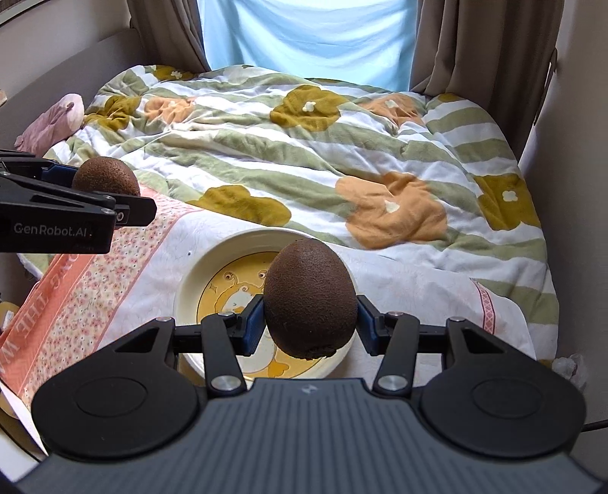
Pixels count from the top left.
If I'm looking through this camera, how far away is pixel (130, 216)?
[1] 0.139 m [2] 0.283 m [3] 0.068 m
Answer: [1] 0.139 m
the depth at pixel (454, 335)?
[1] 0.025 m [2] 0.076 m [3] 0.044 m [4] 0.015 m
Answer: [2] 0.076 m
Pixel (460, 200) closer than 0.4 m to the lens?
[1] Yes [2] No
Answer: [2] No
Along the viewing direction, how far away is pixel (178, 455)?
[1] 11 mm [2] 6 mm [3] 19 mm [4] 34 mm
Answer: [4] 34 mm
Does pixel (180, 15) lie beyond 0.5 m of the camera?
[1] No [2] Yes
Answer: [2] Yes
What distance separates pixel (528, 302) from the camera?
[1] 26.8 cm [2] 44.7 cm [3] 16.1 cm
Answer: [2] 44.7 cm
